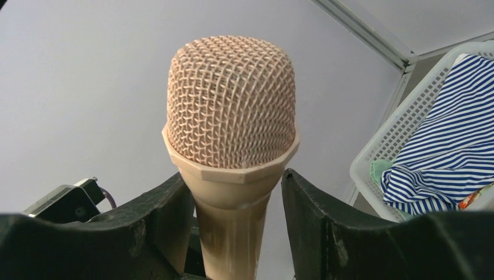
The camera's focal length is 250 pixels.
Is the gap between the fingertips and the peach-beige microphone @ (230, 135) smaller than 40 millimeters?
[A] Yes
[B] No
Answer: B
